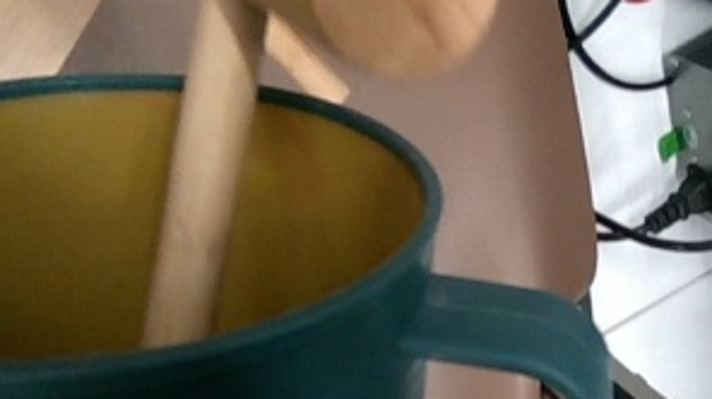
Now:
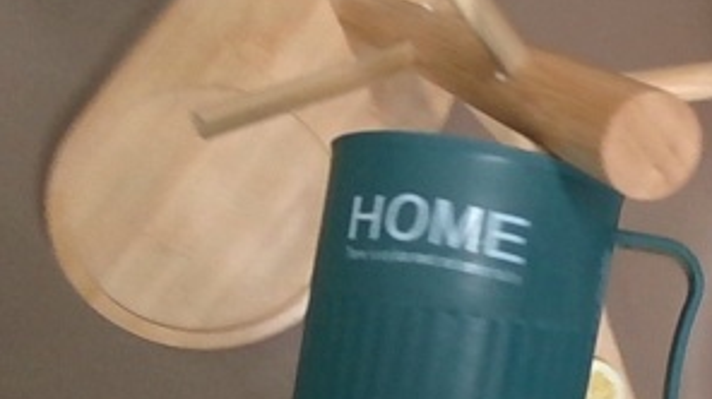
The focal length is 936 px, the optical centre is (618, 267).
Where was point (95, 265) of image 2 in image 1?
out of view
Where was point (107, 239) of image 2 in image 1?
out of view
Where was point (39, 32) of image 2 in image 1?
out of view
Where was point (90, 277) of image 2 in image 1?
out of view
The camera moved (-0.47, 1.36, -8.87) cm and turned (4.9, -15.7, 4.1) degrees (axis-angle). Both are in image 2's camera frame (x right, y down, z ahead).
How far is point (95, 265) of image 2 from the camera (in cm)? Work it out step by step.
Match in image 1: out of view, so can't triangulate
Depth ≈ 42.4 cm
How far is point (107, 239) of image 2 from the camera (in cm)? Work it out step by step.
Match in image 1: out of view, so can't triangulate
Depth ≈ 42.2 cm
